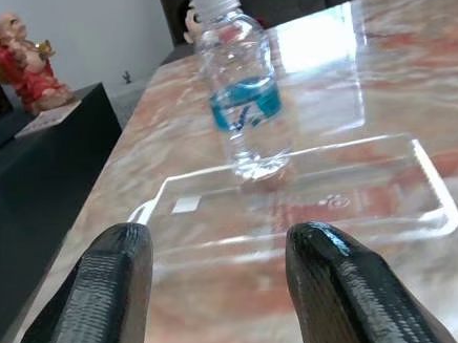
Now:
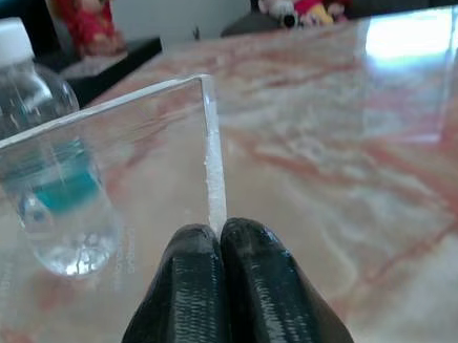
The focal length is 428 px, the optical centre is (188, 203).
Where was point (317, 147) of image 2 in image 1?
[375, 71]
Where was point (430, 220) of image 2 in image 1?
out of view
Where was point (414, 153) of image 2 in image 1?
[450, 53]
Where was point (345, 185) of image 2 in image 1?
[420, 78]
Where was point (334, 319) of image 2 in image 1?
on the gripper
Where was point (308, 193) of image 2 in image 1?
[398, 89]
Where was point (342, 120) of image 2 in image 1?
[376, 56]
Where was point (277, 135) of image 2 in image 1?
[335, 75]
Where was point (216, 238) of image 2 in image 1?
on the gripper
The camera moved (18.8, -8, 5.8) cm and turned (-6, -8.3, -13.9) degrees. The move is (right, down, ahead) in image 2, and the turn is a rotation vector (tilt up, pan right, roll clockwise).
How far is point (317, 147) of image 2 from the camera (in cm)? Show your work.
Match in image 1: (375, 71)
Lens distortion: small
Corrected for the turn = (375, 71) rotated by (6, 8.3, 13.9) degrees = (499, 70)
Disparity in x = 499 - 317 = 182 px
Pixels from centre = 499 - 188 = 311 px
Depth = (focal length * move right - pixels from centre * move ahead) / disparity = (428 * 18.8 - 311 * 5.8) / 182 = (8046.4 - 1803.8) / 182 = 6242.6 / 182 = 34.3 cm
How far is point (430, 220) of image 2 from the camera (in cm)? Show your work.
Match in image 1: out of view, so can't triangulate
Depth: about 24.0 cm
